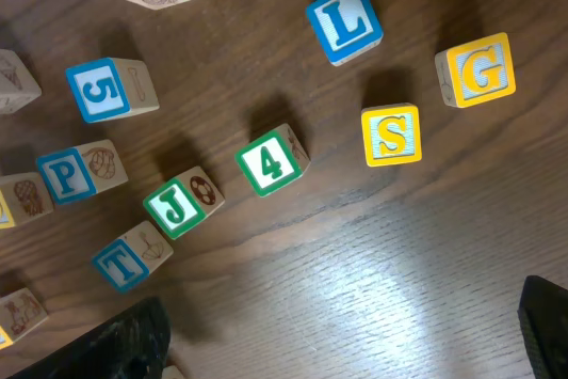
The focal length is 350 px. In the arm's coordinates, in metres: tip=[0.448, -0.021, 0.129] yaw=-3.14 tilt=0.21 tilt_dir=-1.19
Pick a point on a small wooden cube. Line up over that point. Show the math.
Small wooden cube: at (110, 81)
Going straight down, the gripper lands at: (350, 194)
Offset right in the picture ~ -0.132 m
Offset up in the picture ~ 0.069 m
Picture right, in the arm's axes = (cos(yaw), sin(yaw)) = (cos(-3.14), sin(-3.14)) = (-1.000, -0.002)
Picture up, in the arm's axes = (-sin(yaw), cos(yaw)) = (0.002, -1.000)
Move = offset right * picture right + offset up * picture up = -0.132 * (-1.000, -0.002) + 0.069 * (0.002, -1.000) = (0.132, -0.069) m
Target = tip + move = (0.448, -0.021) + (0.132, -0.069) = (0.580, -0.090) m
Distance to move = sqrt(0.132**2 + (-0.069)**2) = 0.149 m
Lined up to begin with (within 0.02 m)? 0.149 >= 0.02, so no
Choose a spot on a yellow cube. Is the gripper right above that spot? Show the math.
Yellow cube: at (390, 122)
Going straight down, the gripper lands at: (350, 194)
Offset right in the picture ~ 0.021 m
Offset up in the picture ~ 0.048 m
Picture right, in the arm's axes = (cos(yaw), sin(yaw)) = (cos(-3.14), sin(-3.14)) = (-1.000, -0.002)
Picture up, in the arm's axes = (-sin(yaw), cos(yaw)) = (0.002, -1.000)
Move = offset right * picture right + offset up * picture up = 0.021 * (-1.000, -0.002) + 0.048 * (0.002, -1.000) = (-0.021, -0.048) m
Target = tip + move = (0.448, -0.021) + (-0.021, -0.048) = (0.427, -0.069) m
Distance to move = sqrt((-0.021)**2 + (-0.048)**2) = 0.052 m
Lined up (within 0.02 m)? 0.052 >= 0.02, so no
